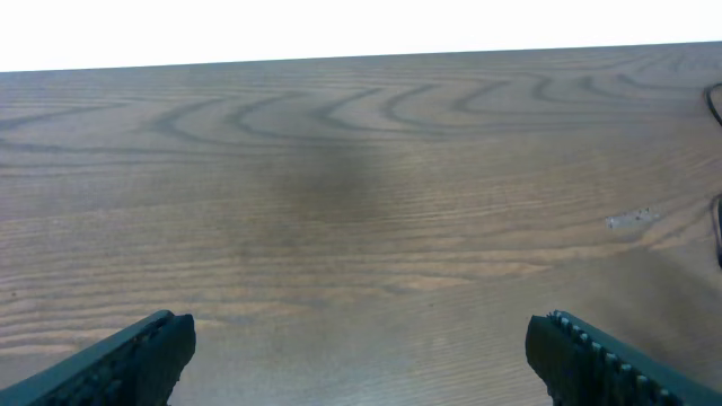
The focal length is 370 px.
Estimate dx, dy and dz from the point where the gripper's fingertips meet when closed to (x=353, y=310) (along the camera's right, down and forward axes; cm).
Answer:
(-1.0, 8.0, 29.4)

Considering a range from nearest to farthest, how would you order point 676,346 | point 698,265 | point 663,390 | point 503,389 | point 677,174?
point 663,390
point 503,389
point 676,346
point 698,265
point 677,174

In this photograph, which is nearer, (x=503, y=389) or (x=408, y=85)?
(x=503, y=389)

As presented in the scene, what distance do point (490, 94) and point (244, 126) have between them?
1.166ft

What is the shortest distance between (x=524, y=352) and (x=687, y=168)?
0.40 m

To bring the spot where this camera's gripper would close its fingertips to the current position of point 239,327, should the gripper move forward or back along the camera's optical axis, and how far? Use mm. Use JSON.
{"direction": "forward", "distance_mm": 273}

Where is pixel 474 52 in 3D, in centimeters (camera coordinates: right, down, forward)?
(17.6, -23.9, 57.9)

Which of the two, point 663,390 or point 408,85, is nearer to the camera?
point 663,390

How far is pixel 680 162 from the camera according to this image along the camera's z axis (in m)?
0.54

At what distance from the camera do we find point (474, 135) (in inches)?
19.98

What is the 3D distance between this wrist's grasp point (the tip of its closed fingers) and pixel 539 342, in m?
0.05

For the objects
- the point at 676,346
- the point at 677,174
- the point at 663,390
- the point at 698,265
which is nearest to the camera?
the point at 663,390

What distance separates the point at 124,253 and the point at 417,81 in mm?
432

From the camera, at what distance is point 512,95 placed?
21.65 inches

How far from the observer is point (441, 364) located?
0.38 meters

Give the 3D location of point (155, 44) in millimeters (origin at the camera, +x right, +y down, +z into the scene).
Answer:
(-268, -204, 467)

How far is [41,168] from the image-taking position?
1.348ft

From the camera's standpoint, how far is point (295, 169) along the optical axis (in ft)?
1.48

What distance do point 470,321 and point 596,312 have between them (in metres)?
0.15

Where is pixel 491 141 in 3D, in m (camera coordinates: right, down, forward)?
(0.177, -0.086, 0.508)

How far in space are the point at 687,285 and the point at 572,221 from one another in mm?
157

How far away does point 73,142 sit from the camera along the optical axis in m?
0.43

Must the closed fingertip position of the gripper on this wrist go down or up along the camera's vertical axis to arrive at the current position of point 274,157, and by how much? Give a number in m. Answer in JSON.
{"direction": "up", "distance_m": 0.091}

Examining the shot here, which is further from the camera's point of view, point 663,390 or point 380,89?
point 380,89

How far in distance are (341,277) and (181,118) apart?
28.5cm

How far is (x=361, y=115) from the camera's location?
1.634 feet

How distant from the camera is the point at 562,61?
1.954 feet
